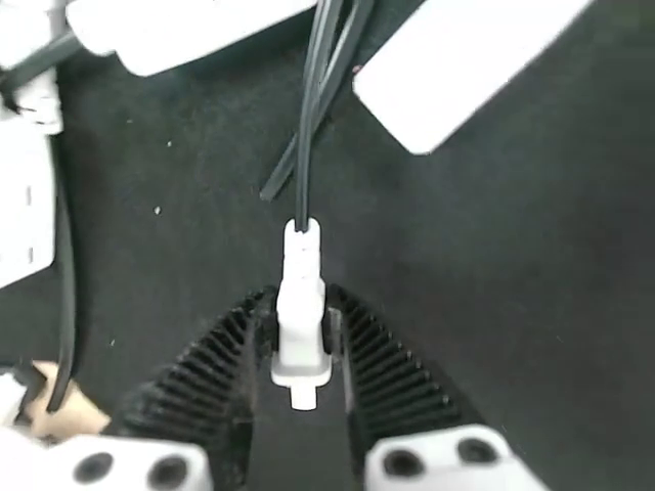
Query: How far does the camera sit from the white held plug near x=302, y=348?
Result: 121 millimeters, roughly.
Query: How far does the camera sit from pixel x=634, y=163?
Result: 132 millimeters, roughly.
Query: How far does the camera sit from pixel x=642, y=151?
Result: 130 millimeters, roughly.
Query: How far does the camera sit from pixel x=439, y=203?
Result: 138 millimeters, roughly.
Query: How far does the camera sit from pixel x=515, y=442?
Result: 182 millimeters, roughly.
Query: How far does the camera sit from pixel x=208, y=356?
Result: 101 millimeters, roughly.
